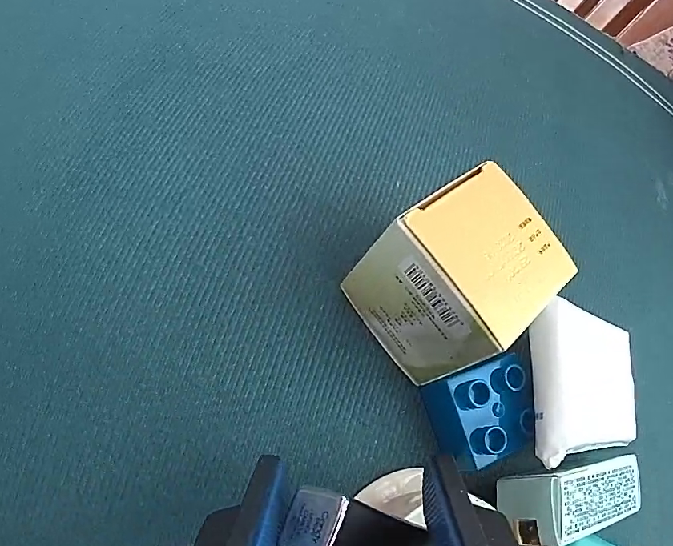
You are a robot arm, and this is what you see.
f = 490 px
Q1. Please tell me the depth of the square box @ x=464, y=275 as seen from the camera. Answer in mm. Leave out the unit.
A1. 122

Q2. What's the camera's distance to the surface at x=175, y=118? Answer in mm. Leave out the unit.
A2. 174

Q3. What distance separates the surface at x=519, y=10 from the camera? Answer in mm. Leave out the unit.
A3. 284

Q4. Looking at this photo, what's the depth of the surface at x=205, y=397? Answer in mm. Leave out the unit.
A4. 141

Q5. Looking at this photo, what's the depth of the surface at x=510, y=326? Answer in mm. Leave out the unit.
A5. 121

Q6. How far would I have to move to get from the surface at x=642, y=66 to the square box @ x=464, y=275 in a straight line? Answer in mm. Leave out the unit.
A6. 338

